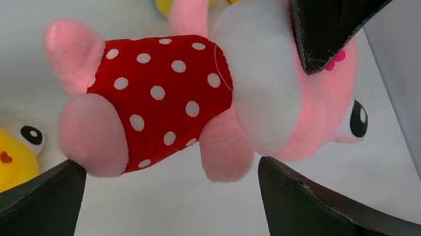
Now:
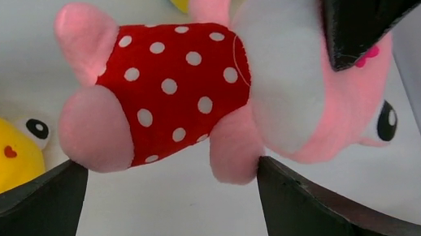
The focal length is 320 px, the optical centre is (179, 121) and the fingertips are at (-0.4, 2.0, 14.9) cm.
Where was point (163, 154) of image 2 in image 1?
[155, 158]
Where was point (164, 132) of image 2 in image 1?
[156, 136]
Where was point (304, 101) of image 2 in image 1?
[282, 103]
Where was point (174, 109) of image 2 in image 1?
[163, 113]
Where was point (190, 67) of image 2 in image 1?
[176, 74]
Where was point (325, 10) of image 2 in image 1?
[293, 19]
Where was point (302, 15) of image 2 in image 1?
[274, 24]
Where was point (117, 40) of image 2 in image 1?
[104, 53]
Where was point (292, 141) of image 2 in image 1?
[274, 140]
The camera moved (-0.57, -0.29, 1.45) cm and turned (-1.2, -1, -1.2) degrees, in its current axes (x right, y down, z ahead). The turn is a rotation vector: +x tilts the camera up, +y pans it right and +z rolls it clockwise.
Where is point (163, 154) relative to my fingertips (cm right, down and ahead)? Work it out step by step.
In image 1: (155, 158)
Lens distortion: small
With the camera's turn undone = (155, 158) rotated by (1.2, 1, 1.2) degrees = (160, 151)
Shift in x = 160 − 163 = -3 px, too small to triangulate
Depth ≈ 14.6 cm
Right of the camera = (x − centre x) × depth / focal length = (163 − 179) × 14.6 / 320 = -0.7 cm
Down from the camera = (y − centre y) × depth / focal length = (154 − 121) × 14.6 / 320 = 1.5 cm
From the fingertips = (right, down, depth) − fingertips = (-0.7, 1.5, 14.6) − (-0.4, 2.0, 14.9) = (-0.3, -0.5, -0.3) cm
Between the fingers? yes
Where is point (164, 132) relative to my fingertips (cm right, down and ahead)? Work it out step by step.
In image 1: (156, 136)
Lens distortion: small
With the camera's turn undone = (156, 136) rotated by (1.2, 1, 1.2) degrees = (161, 129)
Shift in x = 161 − 164 = -3 px, too small to triangulate
Depth ≈ 14.1 cm
Right of the camera = (x − centre x) × depth / focal length = (164 − 179) × 14.1 / 320 = -0.7 cm
Down from the camera = (y − centre y) × depth / focal length = (132 − 121) × 14.1 / 320 = 0.5 cm
From the fingertips = (right, down, depth) − fingertips = (-0.7, 0.5, 14.1) − (-0.4, 2.0, 14.9) = (-0.3, -1.5, -0.8) cm
Between the fingers? maybe
